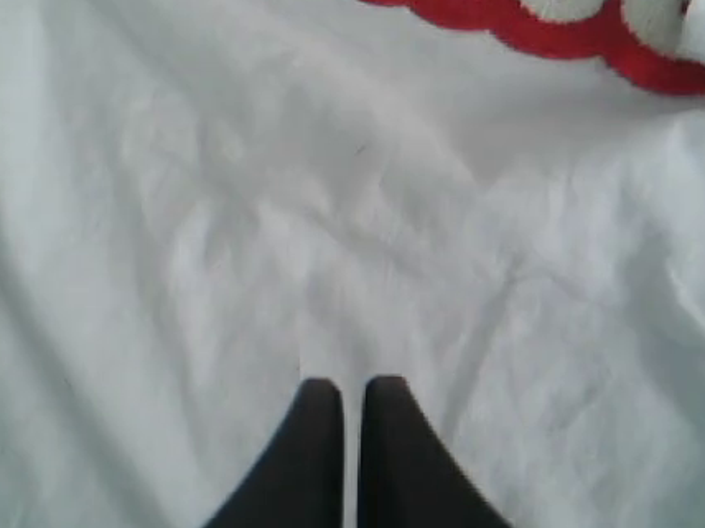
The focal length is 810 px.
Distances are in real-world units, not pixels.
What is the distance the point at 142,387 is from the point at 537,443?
0.144 meters

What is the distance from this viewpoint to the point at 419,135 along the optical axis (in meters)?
0.281

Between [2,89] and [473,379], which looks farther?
[2,89]

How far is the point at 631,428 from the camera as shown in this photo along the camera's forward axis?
25.1cm

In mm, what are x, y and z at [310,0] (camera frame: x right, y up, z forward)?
(-16, 100, 303)

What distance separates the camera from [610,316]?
0.255 meters

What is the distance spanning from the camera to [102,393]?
1.019ft

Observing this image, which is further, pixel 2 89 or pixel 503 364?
pixel 2 89

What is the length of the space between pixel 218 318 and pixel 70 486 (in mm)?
86

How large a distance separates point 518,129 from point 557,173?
0.022 metres

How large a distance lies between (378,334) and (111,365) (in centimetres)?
10.6

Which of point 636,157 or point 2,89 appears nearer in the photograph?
point 636,157

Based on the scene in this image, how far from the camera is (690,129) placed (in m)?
0.248

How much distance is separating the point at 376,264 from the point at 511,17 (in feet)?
0.318

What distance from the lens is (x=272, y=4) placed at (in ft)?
1.008

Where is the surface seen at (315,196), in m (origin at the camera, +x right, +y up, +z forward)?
(-0.013, 0.024, 0.290)

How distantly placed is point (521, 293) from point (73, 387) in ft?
0.569

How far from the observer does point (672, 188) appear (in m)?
0.248

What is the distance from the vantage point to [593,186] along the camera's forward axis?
25.6 centimetres

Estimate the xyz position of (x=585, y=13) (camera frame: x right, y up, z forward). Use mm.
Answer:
(77, 83, 266)

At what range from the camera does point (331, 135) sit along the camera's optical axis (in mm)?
290
